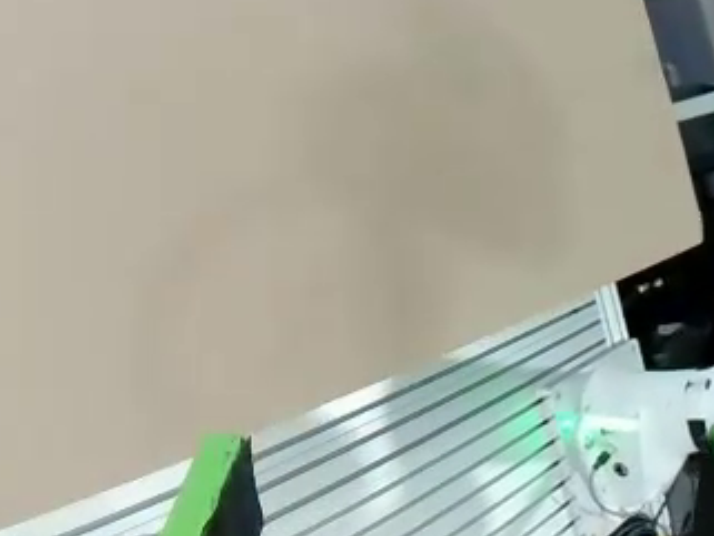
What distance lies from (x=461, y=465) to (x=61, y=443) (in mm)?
532

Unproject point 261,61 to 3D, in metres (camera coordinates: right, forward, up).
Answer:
(-0.081, 0.643, 0.167)

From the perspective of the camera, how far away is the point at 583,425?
1.033 meters

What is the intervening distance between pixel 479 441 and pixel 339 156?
425 mm

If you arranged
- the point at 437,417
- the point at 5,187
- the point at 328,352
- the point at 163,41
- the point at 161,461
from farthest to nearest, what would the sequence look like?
the point at 437,417 → the point at 328,352 → the point at 163,41 → the point at 161,461 → the point at 5,187

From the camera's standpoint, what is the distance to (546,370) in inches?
40.72

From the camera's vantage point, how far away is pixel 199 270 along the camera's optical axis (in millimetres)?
583

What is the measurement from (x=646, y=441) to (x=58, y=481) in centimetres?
76.1

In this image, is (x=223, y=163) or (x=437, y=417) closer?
(x=223, y=163)

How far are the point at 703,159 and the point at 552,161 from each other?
161.3cm

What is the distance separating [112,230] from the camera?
0.542 m

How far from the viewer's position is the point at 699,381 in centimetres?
94.9

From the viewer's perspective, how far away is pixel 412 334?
706 millimetres

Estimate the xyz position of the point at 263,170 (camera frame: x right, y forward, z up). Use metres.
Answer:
(-0.074, 0.630, 0.076)

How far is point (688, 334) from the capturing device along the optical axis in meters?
2.333

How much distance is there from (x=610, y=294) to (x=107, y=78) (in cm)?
85.1

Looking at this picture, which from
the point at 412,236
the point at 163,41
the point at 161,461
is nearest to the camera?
the point at 161,461

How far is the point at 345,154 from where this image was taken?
687mm

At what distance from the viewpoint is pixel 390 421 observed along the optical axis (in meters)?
0.856

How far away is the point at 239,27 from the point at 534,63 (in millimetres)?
397

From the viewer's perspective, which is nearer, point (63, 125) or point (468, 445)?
point (63, 125)

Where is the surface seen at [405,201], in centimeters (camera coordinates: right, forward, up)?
(4.4, 72.5, 6.0)

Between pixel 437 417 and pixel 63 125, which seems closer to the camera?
pixel 63 125
